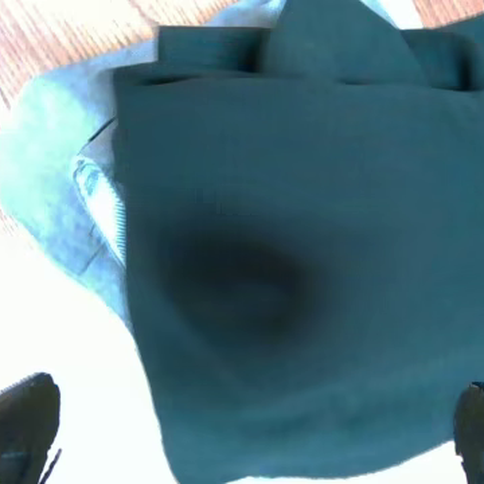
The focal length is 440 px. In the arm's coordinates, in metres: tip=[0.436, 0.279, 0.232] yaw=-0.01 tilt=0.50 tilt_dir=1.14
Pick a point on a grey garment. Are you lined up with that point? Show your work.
Grey garment: pixel (49, 176)
Spot straight below the gripper: (189, 287)
Gap right in the picture ≈ -0.087 m
Gap up in the picture ≈ 0.071 m
Picture right, in the arm's axes = (cos(yaw), sin(yaw)) = (cos(-0.01), sin(-0.01)) = (1.000, -0.010)
Picture up, in the arm's axes = (-sin(yaw), cos(yaw)) = (0.010, 1.000)
Move = gap right × picture right + gap up × picture up = -0.087 × (1.000, -0.010) + 0.071 × (0.010, 1.000) = (-0.086, 0.072) m
Goal = tip + move = (0.436, 0.279) + (-0.086, 0.072) = (0.350, 0.351) m
Distance to move = √((-0.086)² + 0.072²) = 0.112 m
Lined up (within 0.02 m)? 0.112 ≥ 0.02, so no
